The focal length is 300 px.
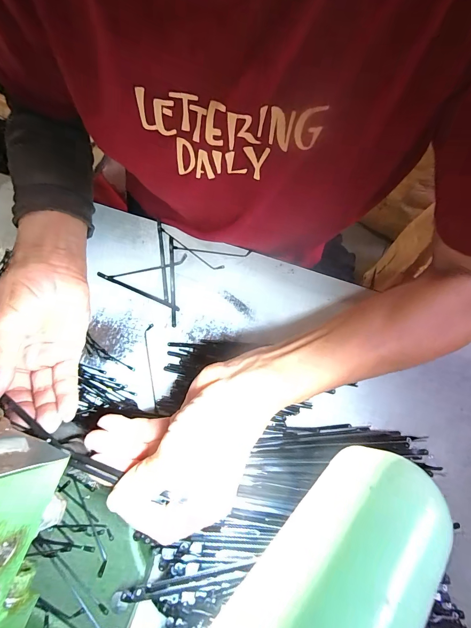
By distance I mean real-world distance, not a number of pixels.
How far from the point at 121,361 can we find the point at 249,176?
0.662ft

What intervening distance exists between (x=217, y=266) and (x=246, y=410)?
0.582ft

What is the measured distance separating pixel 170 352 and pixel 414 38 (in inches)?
10.44

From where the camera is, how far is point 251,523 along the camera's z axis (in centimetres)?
22.3

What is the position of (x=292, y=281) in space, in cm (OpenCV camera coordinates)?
(5.8, -3.3, 31.1)

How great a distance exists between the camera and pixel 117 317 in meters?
0.31

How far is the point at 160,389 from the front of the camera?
0.924 ft

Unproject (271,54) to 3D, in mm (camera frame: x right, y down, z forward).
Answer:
(18, -131, 153)

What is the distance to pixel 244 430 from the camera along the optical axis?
18.3 cm

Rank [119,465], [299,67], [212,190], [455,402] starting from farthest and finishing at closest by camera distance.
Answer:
1. [455,402]
2. [212,190]
3. [119,465]
4. [299,67]

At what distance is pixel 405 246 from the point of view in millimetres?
885

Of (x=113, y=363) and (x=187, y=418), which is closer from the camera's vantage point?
(x=187, y=418)

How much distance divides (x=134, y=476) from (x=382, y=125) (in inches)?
9.95

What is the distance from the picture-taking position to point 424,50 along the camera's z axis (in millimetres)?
142

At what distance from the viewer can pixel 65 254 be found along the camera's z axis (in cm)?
25.1

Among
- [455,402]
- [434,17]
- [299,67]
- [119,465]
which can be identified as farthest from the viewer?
[455,402]

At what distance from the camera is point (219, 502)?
182 mm

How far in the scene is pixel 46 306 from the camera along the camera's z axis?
0.756 ft

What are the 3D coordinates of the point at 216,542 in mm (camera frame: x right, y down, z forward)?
(-14, 163, 216)

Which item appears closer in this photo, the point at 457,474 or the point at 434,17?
the point at 434,17

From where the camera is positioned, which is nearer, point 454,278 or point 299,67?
point 299,67

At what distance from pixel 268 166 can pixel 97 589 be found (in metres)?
0.32

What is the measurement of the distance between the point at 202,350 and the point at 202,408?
0.11m
